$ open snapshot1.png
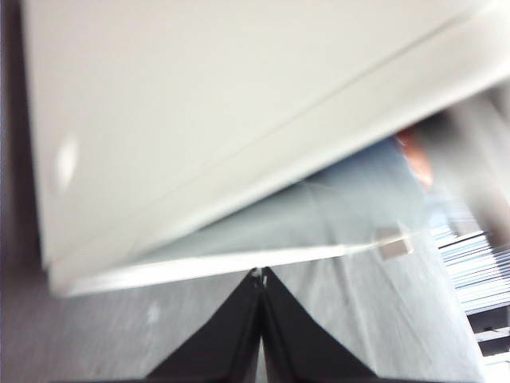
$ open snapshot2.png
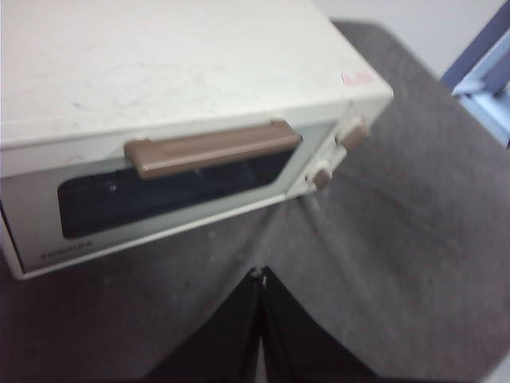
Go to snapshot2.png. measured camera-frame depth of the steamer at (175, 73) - 27.2 cm.
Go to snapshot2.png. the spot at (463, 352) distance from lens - 46.6 cm.
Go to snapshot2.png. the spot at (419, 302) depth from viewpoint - 48.9 cm.
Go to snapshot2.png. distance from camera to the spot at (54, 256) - 32.1 cm.
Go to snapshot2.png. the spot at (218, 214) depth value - 42.7 cm.
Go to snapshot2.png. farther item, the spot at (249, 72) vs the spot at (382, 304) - The spot at (382, 304).
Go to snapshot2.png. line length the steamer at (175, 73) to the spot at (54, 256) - 19.4 cm.
